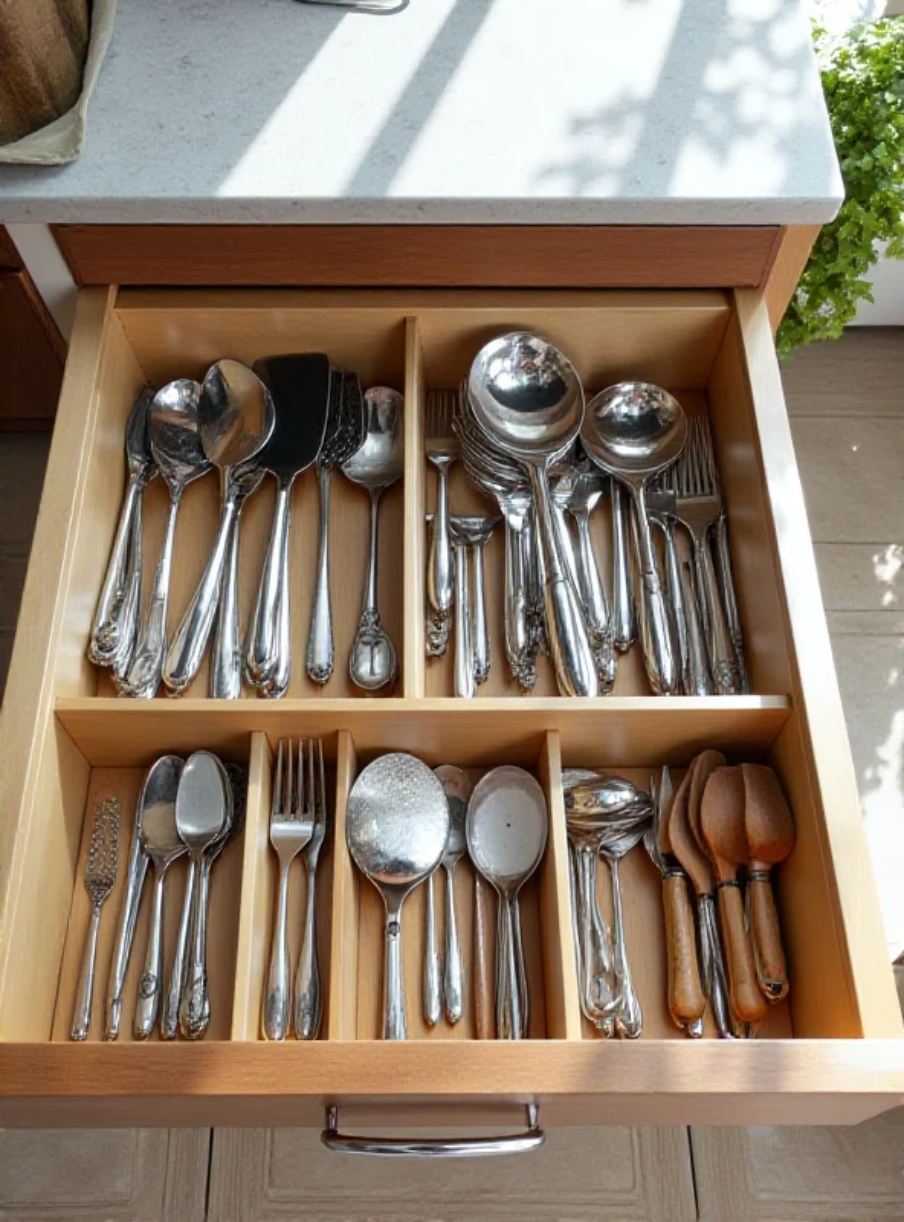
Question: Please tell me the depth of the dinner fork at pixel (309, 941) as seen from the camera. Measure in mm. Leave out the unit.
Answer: 1121

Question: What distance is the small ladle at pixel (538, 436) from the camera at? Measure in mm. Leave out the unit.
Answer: 1263

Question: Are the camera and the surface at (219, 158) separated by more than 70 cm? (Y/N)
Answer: Y

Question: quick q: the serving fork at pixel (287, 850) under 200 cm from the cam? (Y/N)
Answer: Y

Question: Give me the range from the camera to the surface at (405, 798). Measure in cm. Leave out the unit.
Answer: 115.6

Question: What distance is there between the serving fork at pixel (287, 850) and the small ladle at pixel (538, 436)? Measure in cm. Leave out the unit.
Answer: 35.3

